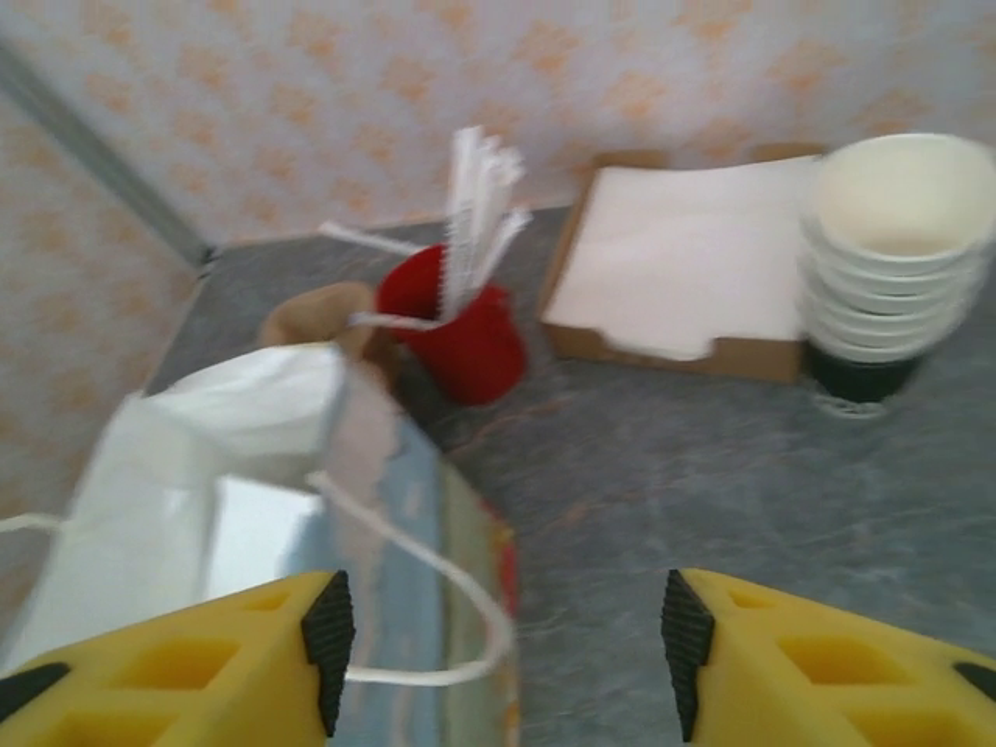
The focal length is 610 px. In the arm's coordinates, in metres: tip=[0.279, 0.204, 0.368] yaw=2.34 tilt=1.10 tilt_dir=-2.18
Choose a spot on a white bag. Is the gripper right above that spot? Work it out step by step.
White bag: pixel (187, 452)
Where the gripper would land: (705, 745)
Gap right in the image ≈ -0.219 m
Gap up in the image ≈ 0.120 m
Image right, in the arm's axes = (cos(yaw), sin(yaw)) = (cos(2.34), sin(2.34)) = (-0.696, 0.718)
Image up, in the arm's axes = (-sin(yaw), cos(yaw)) = (-0.718, -0.696)
Move = gap right × image right + gap up × image up = -0.219 × (-0.696, 0.718) + 0.120 × (-0.718, -0.696) = (0.066, -0.241) m
New position = tip + move = (0.279, 0.204) + (0.066, -0.241) = (0.345, -0.037) m
Distance to move = √(0.066² + (-0.241)²) = 0.250 m
Lined up (within 0.02 m)? 0.250 ≥ 0.02, so no
